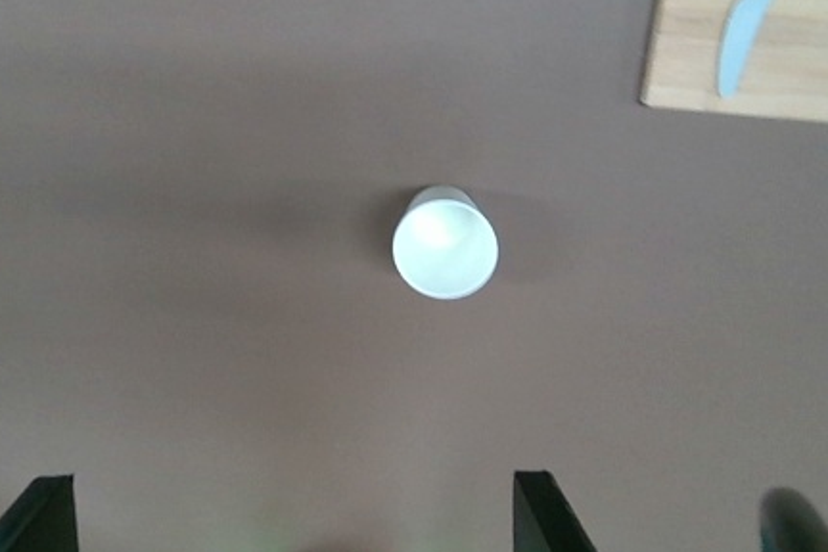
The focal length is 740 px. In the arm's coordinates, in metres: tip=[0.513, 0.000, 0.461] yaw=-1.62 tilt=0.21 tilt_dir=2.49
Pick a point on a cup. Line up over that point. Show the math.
Cup: pixel (443, 248)
Where the gripper would land: (393, 122)
Error right in the picture ≈ 0.041 m
Error up in the picture ≈ -0.078 m
Picture right, in the arm's axes = (cos(yaw), sin(yaw)) = (cos(-1.62), sin(-1.62)) = (-0.049, -0.999)
Picture up, in the arm's axes = (-sin(yaw), cos(yaw)) = (0.999, -0.049)
Move = error right * picture right + error up * picture up = 0.041 * (-0.049, -0.999) + (-0.078) * (0.999, -0.049) = (-0.080, -0.037) m
New position = tip + move = (0.513, 0.000) + (-0.080, -0.037) = (0.433, -0.037) m
Distance to move = sqrt((-0.080)^2 + (-0.037)^2) = 0.088 m
Lined up to begin with (within 0.02 m)? 0.088 >= 0.02, so no
